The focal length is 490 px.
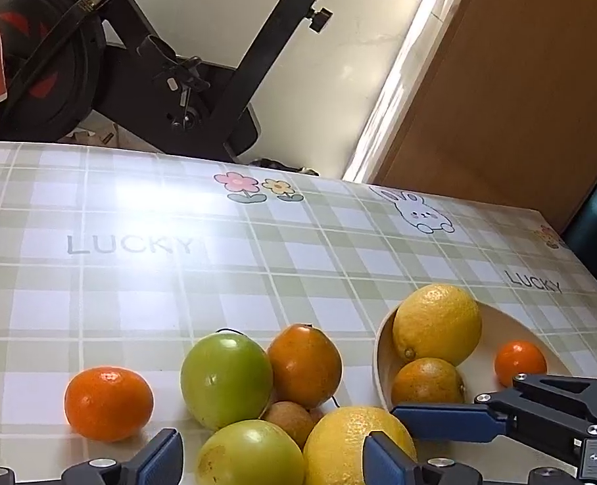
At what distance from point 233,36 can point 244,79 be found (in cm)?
30.8

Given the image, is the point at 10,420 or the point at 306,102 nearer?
the point at 10,420

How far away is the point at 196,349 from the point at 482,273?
33.3cm

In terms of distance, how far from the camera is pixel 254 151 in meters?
1.372

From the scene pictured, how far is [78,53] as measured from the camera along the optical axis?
98.1 centimetres

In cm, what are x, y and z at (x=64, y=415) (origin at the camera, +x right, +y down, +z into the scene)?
(-11.4, 8.0, 20.8)

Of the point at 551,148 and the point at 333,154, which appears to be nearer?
the point at 551,148

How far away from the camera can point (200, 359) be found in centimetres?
21.9

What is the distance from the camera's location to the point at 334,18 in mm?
1149

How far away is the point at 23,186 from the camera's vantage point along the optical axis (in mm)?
337

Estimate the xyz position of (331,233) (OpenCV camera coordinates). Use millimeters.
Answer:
(28, -8, 422)

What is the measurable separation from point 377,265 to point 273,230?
8.9cm

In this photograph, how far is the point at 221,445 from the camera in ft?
0.608

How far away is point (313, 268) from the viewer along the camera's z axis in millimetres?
371

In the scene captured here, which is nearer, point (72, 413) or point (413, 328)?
point (72, 413)

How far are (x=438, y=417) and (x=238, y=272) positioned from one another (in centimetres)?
17.6

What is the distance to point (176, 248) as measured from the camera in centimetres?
33.8

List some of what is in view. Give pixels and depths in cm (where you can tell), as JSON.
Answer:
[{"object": "small brown fruit", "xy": [290, 420]}, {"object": "beige bowl", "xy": [494, 332], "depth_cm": 35.9}, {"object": "mandarin", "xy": [109, 403], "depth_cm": 19.3}, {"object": "exercise bike", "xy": [133, 89], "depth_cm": 105.5}, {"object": "big lemon", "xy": [341, 446], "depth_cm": 19.6}, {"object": "pale green fruit", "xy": [252, 482], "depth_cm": 17.8}]
